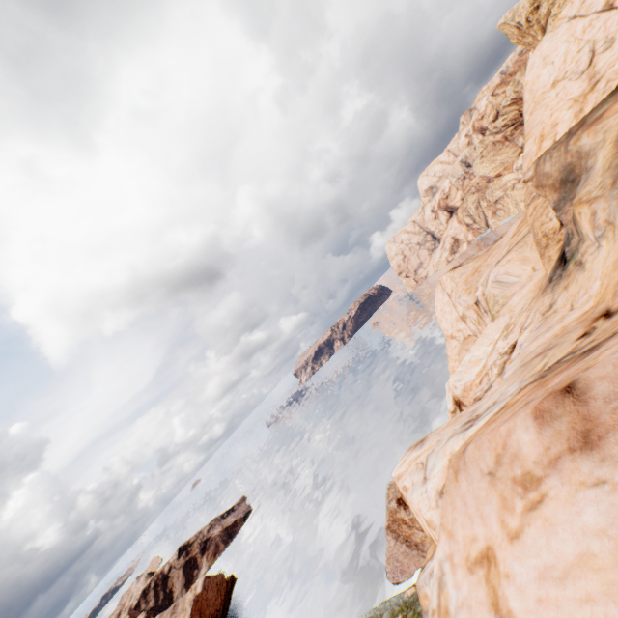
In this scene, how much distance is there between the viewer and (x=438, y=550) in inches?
168

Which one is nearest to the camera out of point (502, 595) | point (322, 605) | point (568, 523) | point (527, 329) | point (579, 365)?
point (568, 523)

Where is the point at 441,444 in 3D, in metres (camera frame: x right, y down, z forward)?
(3.96, 4.04, 9.21)

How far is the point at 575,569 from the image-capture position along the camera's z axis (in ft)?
8.13

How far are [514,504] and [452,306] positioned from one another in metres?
31.8

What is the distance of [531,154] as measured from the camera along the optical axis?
1941 cm

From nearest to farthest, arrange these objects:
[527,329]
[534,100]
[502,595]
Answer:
[502,595] → [527,329] → [534,100]

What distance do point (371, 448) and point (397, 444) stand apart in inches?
345

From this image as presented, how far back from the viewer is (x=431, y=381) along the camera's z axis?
6444cm

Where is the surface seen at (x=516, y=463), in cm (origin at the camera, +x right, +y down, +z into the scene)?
(245, 182, 365)

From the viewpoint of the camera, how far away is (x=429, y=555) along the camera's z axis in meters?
9.28

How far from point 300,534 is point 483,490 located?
227 ft

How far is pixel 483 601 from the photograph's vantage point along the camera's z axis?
3242 millimetres

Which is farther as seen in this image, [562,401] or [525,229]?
[525,229]

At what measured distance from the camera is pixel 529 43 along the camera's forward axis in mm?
79312

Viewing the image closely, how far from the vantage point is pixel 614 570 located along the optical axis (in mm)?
2207

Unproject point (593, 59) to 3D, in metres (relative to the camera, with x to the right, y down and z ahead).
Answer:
(15.93, -13.99, 17.31)

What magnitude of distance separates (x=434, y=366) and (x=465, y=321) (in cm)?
4242

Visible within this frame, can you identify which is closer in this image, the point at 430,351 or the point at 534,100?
the point at 534,100

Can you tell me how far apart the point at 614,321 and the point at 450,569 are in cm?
524

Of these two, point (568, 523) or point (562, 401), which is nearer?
point (568, 523)

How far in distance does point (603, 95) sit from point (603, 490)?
23373 millimetres

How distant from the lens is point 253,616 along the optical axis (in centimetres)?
5100
